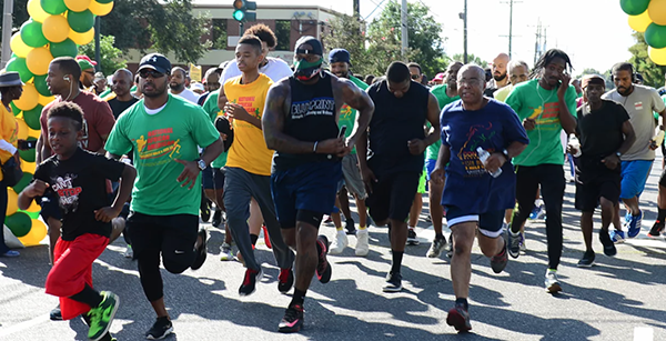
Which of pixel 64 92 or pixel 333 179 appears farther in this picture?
pixel 64 92

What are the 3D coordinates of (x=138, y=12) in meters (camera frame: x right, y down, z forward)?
(-11.37, -9.20, 50.75)

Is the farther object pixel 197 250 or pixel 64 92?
pixel 64 92

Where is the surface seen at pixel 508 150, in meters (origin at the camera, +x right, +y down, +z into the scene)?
(1.25, -0.14, 6.18)

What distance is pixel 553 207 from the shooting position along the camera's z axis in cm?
726

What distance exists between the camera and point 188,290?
23.8 feet

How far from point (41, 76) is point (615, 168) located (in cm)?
612

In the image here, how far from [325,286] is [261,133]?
58.5 inches

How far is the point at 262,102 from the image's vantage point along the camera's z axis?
6965 millimetres

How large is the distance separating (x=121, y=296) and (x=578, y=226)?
6.92 metres

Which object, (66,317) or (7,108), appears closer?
(66,317)

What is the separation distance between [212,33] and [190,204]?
62030 mm

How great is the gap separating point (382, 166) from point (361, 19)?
26.1m

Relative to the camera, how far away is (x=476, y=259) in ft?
29.1

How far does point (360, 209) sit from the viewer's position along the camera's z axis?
9375 mm

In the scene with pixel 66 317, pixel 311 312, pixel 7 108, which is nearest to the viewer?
pixel 66 317

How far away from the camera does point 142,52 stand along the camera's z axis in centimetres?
5625

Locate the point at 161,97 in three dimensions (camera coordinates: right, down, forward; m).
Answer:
(-1.15, -0.49, 5.82)

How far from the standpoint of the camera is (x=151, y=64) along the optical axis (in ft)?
18.9

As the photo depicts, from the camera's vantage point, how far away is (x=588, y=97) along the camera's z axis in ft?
28.7

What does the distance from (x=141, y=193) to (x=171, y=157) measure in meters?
0.32

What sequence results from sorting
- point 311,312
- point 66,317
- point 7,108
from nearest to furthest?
point 66,317, point 311,312, point 7,108

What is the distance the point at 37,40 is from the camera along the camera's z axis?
9430mm
